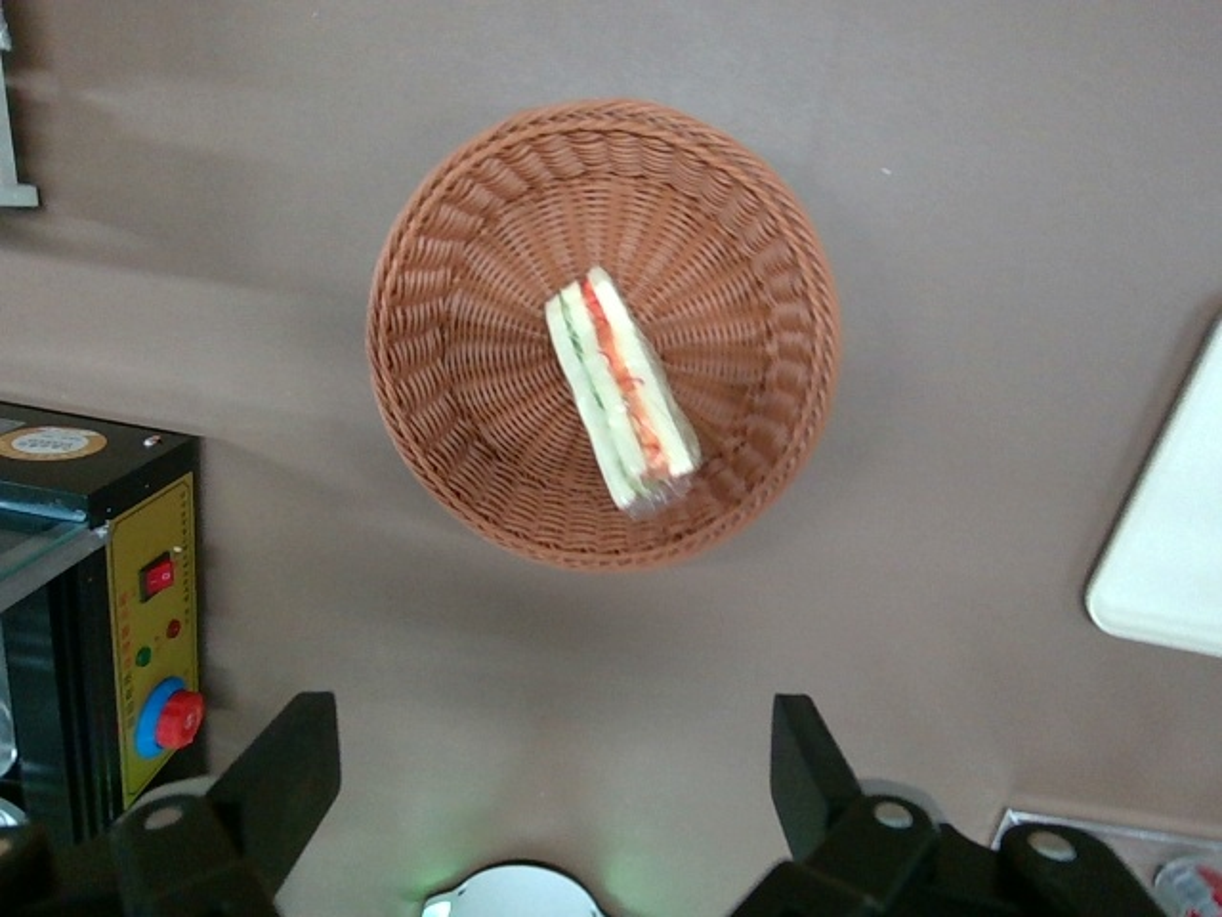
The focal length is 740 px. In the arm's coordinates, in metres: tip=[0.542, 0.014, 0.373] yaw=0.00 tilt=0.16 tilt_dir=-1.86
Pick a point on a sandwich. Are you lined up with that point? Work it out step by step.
Sandwich: pixel (646, 447)
Spot straight below the gripper: (613, 407)
Gap right in the image ≈ 0.019 m
Gap up in the image ≈ -0.018 m
Image right, in the arm's axes = (cos(yaw), sin(yaw)) = (cos(0.00), sin(0.00)) = (1.000, 0.000)
Image up, in the arm's axes = (-sin(yaw), cos(yaw)) = (0.000, 1.000)
Move = gap right · image right + gap up · image up = 0.019 · (1.000, 0.000) + (-0.018) · (0.000, 1.000) = (0.019, -0.018) m
Goal = tip + move = (0.542, 0.014) + (0.019, -0.018) = (0.561, -0.004) m
Length of the move = √(0.019² + (-0.018)²) = 0.026 m
Lined up (within 0.02 m)? 0.026 ≥ 0.02, so no
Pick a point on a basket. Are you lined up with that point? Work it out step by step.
Basket: pixel (634, 190)
Spot straight below the gripper: (613, 407)
Gap right in the image ≈ 0.012 m
Gap up in the image ≈ 0.121 m
Image right, in the arm's axes = (cos(yaw), sin(yaw)) = (cos(0.00), sin(0.00)) = (1.000, 0.000)
Image up, in the arm's axes = (-sin(yaw), cos(yaw)) = (0.000, 1.000)
Move = gap right · image right + gap up · image up = 0.012 · (1.000, 0.000) + 0.121 · (0.000, 1.000) = (0.012, 0.121) m
Goal = tip + move = (0.542, 0.014) + (0.012, 0.121) = (0.554, 0.135) m
Length of the move = √(0.012² + 0.121²) = 0.122 m
Lined up (within 0.02 m)? 0.122 ≥ 0.02, so no
